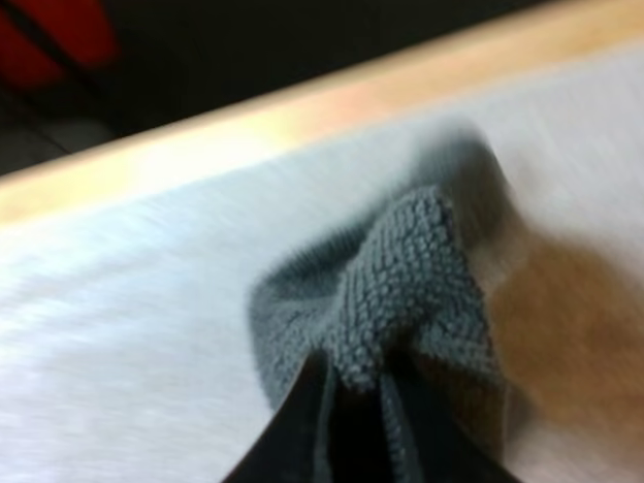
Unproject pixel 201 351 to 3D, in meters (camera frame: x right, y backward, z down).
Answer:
(-0.086, -0.449, 0.079)

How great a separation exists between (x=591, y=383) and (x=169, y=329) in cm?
29.3

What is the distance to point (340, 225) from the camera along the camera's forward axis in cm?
45.1

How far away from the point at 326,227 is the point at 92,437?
0.738 ft

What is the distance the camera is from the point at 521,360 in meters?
0.347

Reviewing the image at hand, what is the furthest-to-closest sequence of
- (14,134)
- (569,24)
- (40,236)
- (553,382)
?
(14,134), (40,236), (569,24), (553,382)

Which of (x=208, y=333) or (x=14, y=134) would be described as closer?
(x=208, y=333)

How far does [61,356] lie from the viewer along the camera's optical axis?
505 millimetres

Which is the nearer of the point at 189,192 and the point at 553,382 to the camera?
the point at 553,382

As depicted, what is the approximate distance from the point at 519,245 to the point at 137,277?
0.994 ft

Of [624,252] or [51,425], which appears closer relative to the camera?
[624,252]

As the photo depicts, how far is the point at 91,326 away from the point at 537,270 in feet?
1.130

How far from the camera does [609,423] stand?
31.5cm

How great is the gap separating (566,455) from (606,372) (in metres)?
0.049

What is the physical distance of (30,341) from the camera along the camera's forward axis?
0.529 m

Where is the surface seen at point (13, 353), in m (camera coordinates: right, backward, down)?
(-0.257, -0.530, 0.094)

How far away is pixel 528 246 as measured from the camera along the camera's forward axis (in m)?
0.375

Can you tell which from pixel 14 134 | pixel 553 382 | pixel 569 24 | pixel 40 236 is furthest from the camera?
pixel 14 134

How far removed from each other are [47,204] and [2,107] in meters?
0.780

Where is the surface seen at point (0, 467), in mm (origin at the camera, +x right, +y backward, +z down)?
(-242, -475, 170)

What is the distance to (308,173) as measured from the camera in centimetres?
49.1

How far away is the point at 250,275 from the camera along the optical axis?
46.4 centimetres

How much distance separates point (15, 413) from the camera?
0.495 metres
